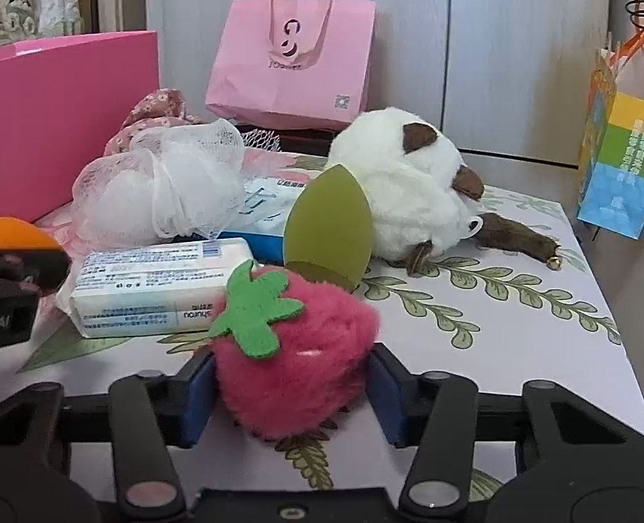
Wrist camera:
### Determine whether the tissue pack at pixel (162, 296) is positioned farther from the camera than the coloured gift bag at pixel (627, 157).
nope

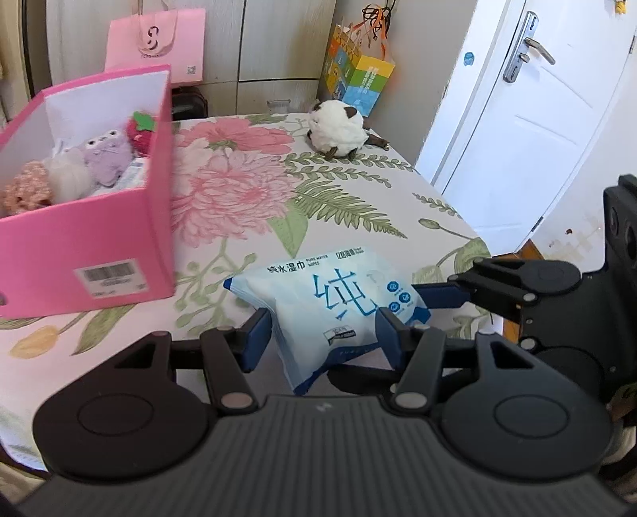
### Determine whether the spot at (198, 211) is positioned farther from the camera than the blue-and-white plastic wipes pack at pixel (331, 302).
yep

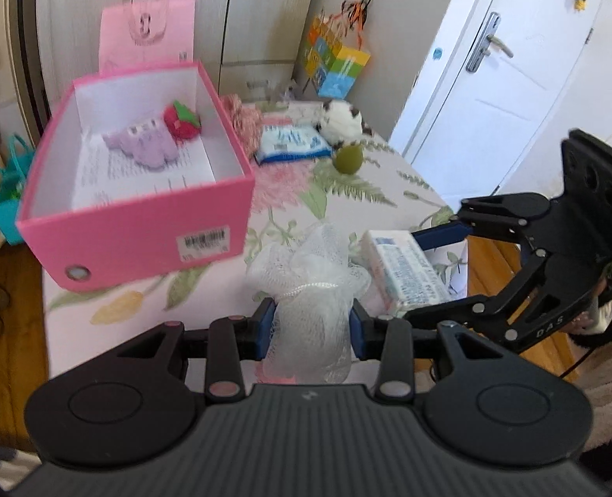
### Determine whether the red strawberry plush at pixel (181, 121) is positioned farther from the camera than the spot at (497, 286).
nope

